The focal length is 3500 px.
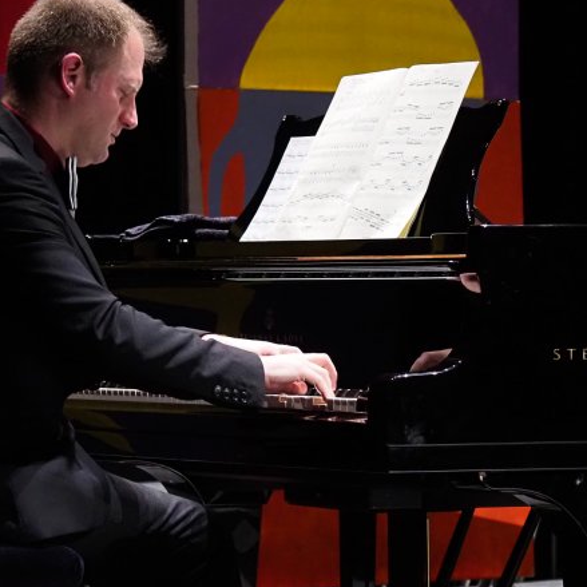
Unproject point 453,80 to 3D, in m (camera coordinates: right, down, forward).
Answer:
(0.30, -0.39, 6.48)

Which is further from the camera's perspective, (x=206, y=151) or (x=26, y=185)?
(x=206, y=151)

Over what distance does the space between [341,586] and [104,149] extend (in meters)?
1.57

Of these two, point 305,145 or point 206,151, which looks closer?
point 305,145

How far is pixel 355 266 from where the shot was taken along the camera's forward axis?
6.20 m

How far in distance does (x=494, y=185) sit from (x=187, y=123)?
4.08ft

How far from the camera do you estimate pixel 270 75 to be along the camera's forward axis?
952 cm

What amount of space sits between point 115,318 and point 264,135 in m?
4.29

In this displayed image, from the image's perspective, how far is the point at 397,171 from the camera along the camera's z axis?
6.33 meters

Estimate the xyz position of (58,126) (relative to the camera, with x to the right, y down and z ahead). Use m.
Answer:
(-0.37, -0.26, 5.52)

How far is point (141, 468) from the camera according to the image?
597 cm

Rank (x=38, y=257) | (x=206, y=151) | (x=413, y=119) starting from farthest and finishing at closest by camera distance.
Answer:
(x=206, y=151), (x=413, y=119), (x=38, y=257)

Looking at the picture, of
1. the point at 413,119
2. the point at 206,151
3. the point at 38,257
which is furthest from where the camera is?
the point at 206,151

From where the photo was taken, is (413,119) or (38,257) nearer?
(38,257)

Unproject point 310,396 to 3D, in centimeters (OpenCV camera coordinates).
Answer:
(3, 17, 570)

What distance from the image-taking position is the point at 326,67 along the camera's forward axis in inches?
380

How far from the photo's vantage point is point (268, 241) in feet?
21.2

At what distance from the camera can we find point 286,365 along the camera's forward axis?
216 inches

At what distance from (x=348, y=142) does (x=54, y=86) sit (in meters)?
1.23

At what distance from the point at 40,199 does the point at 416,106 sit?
1430mm

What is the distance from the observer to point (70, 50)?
5.48m

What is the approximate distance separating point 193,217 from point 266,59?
2460 millimetres

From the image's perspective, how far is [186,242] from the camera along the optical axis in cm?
682
